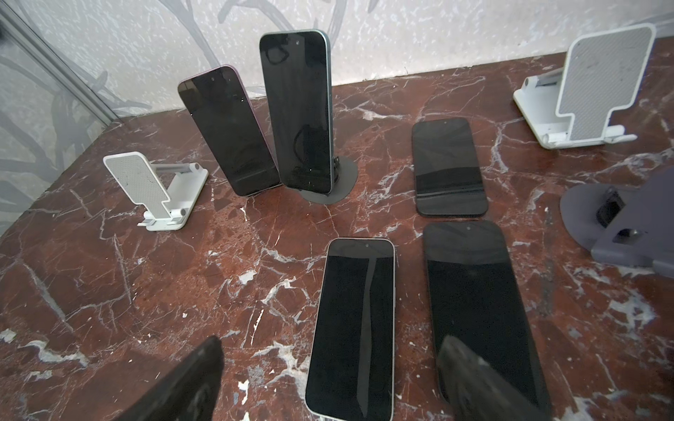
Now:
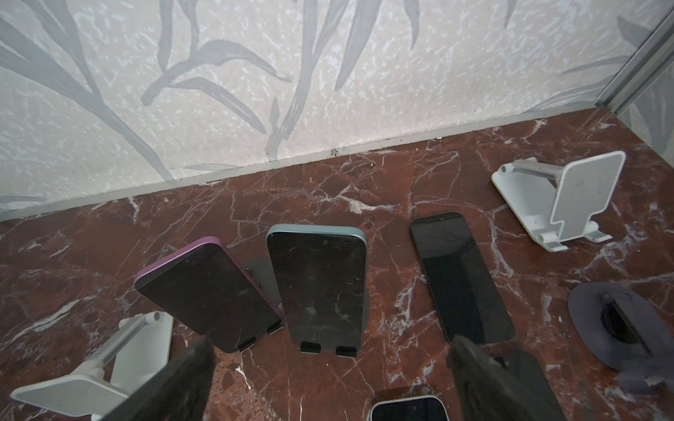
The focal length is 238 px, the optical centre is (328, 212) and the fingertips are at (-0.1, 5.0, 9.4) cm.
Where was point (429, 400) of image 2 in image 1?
[382, 241]
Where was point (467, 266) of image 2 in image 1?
[457, 158]
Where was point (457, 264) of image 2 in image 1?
[447, 154]
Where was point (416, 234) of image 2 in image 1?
[415, 133]
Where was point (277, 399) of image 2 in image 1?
[263, 229]
